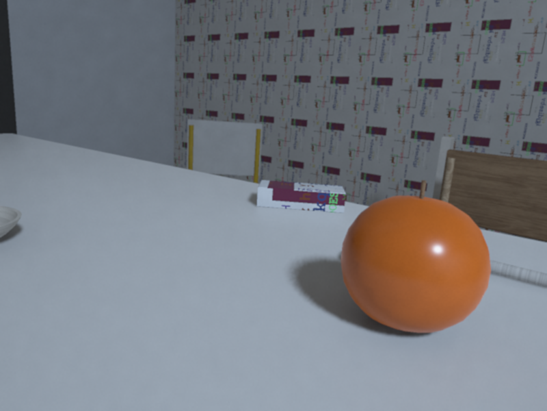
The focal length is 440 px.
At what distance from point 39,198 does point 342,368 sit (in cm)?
41.2

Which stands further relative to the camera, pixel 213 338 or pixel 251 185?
pixel 251 185

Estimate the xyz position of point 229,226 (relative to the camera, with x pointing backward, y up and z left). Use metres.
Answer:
(-0.430, -0.020, 0.043)

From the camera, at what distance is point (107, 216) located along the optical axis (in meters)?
0.43

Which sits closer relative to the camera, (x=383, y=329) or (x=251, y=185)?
(x=383, y=329)

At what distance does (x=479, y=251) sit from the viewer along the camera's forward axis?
0.22 meters

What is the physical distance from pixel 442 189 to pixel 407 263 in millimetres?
1588

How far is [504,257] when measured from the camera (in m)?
0.39

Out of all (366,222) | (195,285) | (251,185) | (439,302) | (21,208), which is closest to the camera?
(439,302)

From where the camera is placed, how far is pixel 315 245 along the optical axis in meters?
0.39

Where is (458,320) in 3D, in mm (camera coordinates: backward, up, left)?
(-230, -60, -97)

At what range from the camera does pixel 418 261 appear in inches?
8.46

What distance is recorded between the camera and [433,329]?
23.2 cm

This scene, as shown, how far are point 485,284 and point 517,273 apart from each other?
5.27 inches

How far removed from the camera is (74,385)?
0.19m

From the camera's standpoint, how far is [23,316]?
0.24 meters

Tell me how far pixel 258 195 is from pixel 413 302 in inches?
12.23
